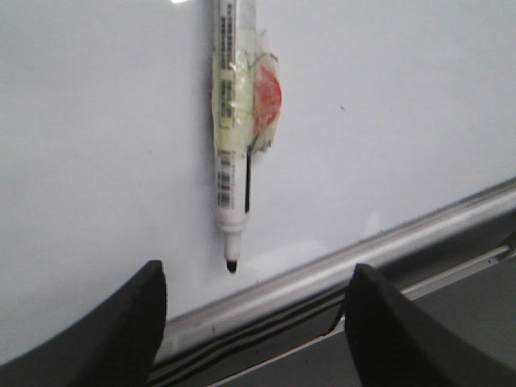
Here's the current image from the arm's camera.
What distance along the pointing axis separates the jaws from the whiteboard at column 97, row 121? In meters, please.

0.06

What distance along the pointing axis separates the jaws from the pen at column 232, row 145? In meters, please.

0.05

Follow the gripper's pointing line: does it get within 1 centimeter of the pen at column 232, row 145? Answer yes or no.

no

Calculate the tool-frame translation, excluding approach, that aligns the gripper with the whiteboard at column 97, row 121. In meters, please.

left: 0.06, up: 0.04

